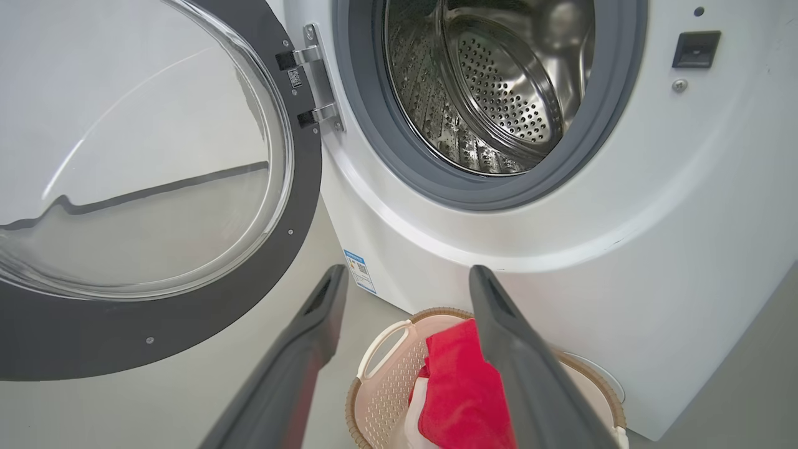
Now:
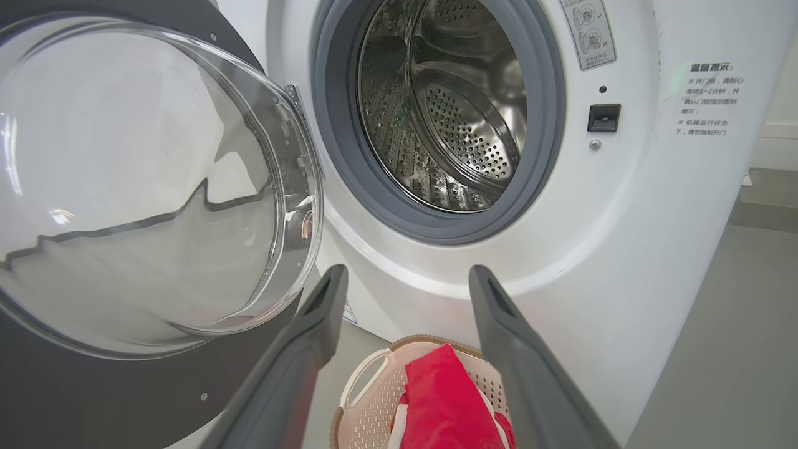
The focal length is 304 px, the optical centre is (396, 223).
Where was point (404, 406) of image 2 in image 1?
[423, 380]
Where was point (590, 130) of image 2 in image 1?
[675, 65]
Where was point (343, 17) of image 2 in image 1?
out of view
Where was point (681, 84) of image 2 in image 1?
out of view
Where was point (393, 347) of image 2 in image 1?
[413, 318]
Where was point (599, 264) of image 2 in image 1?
[667, 236]
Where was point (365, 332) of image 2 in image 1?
[383, 302]
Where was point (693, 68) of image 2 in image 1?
out of view
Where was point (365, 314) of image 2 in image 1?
[383, 283]
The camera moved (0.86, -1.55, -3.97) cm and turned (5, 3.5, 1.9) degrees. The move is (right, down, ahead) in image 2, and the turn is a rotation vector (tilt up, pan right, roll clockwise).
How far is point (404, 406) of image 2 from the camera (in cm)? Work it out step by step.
In image 1: (423, 380)
Lens distortion: small
Without the rotation = (423, 380) rotated by (-5, -3.5, -1.9) degrees = (411, 414)
Shift in y = 414 - 406 = 8 px, too small to triangulate
Estimated depth ~ 46.8 cm
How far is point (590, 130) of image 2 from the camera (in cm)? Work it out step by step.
In image 1: (675, 65)
Lens distortion: too large to triangulate
Estimated depth ~ 25.6 cm
